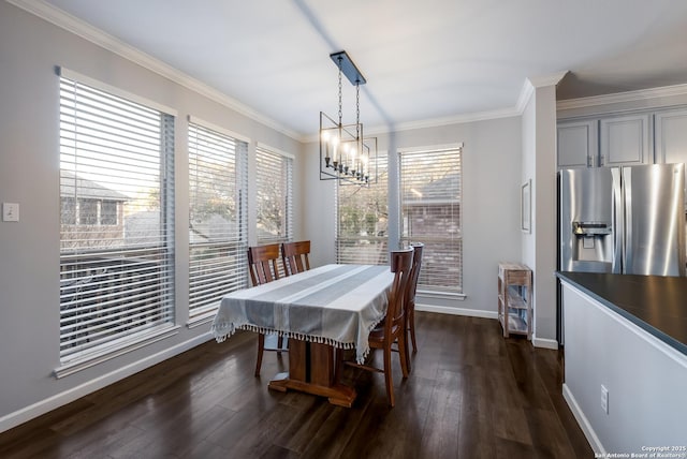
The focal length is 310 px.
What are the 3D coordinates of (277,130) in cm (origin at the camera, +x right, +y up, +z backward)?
(-94, 141, -442)

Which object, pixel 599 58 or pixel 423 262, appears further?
pixel 423 262

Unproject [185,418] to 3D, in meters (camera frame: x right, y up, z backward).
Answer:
(-1.00, -1.20, -1.97)

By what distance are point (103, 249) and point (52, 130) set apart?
0.88m

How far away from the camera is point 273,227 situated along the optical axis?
173 inches

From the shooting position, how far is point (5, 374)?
6.12 ft

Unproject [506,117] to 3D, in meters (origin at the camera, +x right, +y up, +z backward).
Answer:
(2.04, 1.40, -3.89)

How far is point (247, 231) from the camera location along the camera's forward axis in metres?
3.81

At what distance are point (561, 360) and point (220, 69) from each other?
4086 millimetres

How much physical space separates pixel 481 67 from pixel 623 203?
1.78m

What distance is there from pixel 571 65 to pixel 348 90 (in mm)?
2083

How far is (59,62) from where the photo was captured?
83.5 inches

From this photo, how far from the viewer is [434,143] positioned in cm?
426

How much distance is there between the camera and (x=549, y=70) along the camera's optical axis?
2900 mm

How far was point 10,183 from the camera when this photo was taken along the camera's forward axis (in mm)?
1898

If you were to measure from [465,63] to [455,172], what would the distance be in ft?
5.27

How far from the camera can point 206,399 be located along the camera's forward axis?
2182 millimetres

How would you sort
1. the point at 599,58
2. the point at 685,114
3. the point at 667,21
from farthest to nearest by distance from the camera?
the point at 685,114
the point at 599,58
the point at 667,21

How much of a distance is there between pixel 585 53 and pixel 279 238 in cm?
388

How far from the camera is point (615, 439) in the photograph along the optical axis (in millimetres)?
1413

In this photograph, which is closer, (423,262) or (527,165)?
(527,165)

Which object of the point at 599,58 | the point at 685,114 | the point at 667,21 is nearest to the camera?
the point at 667,21
